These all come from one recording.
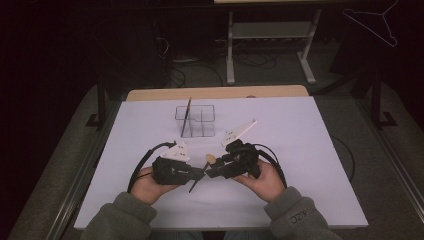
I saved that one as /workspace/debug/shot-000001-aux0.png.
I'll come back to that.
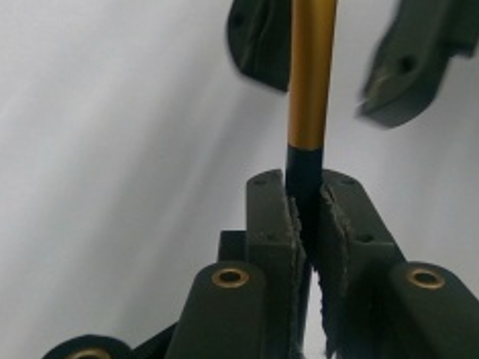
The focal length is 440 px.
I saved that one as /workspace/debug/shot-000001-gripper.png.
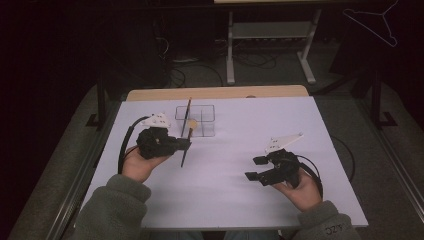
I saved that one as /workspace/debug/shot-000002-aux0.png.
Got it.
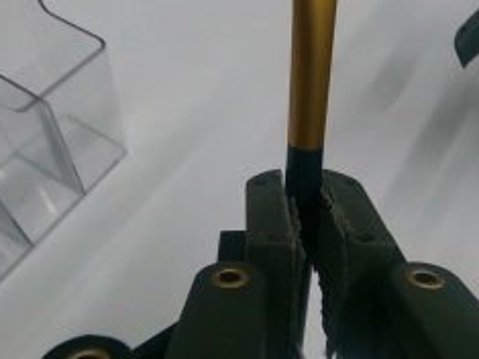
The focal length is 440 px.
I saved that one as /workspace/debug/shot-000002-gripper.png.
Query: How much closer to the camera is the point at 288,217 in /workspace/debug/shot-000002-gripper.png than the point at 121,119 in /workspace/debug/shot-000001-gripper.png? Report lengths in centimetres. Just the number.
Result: 15.4
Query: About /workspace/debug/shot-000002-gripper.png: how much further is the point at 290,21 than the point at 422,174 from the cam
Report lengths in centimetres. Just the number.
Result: 8.3
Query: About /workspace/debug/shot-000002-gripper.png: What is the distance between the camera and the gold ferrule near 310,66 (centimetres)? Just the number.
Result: 8.5
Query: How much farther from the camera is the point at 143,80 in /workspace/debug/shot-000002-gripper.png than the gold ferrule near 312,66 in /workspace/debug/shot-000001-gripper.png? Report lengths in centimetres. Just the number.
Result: 24.2
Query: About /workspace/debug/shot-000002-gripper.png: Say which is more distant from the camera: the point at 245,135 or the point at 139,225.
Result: point at 245,135
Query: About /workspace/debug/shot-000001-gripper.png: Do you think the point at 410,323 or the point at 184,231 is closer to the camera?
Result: point at 410,323
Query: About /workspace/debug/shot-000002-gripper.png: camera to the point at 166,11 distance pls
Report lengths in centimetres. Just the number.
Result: 37.5
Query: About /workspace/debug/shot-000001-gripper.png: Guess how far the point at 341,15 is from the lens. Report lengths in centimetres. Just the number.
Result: 28.4
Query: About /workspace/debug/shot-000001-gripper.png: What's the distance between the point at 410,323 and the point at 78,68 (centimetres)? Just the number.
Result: 24.5
